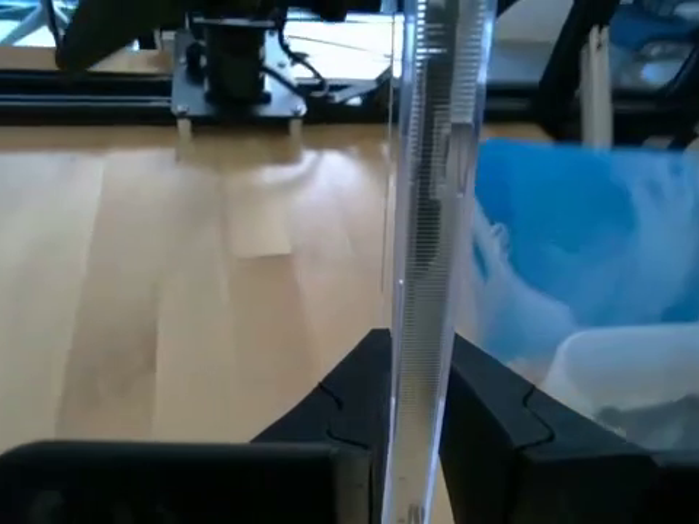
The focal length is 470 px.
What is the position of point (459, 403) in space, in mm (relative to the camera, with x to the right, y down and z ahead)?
(18, 23, 76)

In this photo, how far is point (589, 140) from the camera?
0.52 m

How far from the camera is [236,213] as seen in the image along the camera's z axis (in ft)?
1.25

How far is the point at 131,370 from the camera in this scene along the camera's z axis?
0.27 m

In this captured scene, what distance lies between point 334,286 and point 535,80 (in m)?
0.41

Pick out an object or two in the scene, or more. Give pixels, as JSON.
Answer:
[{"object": "case", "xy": [423, 219]}]

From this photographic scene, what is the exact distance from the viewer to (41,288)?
0.985ft

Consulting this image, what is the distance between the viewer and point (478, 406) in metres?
0.07

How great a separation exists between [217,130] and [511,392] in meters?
0.45

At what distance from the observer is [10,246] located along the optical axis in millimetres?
323

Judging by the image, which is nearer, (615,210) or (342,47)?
(615,210)

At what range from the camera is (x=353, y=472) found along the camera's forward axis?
0.145 feet

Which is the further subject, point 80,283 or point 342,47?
point 342,47

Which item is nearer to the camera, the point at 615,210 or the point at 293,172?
the point at 615,210

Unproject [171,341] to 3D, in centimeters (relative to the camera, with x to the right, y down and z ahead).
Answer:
(-10.9, 4.8, 28.6)

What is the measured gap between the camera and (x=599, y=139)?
0.51 meters

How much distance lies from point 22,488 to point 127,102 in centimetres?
48.2

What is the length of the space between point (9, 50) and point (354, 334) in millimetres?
493
